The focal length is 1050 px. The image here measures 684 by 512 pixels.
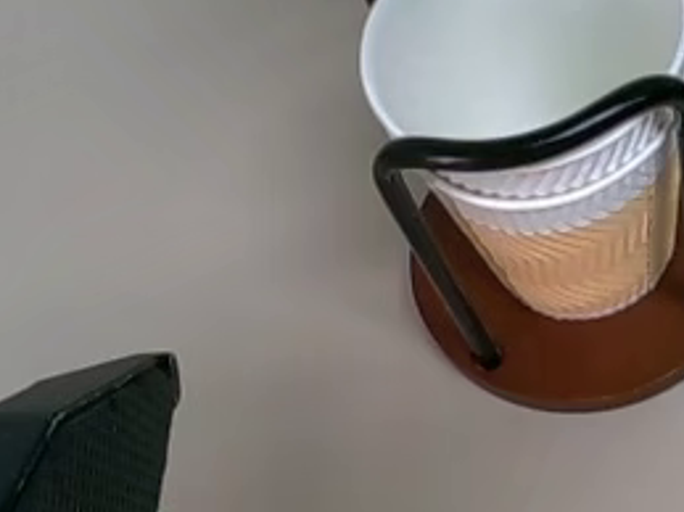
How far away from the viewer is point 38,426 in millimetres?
77

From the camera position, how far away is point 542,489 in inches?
11.44

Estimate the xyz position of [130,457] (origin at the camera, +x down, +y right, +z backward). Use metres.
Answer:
(0.018, -0.018, -0.091)

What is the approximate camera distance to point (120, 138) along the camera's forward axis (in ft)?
1.328

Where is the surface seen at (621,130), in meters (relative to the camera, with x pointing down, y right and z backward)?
(-0.025, 0.056, -0.208)

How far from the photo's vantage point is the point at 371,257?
0.341m

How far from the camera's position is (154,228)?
0.380m

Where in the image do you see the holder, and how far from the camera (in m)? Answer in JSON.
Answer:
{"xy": [584, 347], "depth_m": 0.296}

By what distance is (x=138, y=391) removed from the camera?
0.094m

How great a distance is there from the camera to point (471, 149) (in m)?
0.207

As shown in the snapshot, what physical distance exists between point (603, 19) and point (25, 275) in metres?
0.238

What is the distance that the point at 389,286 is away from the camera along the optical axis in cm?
33.5
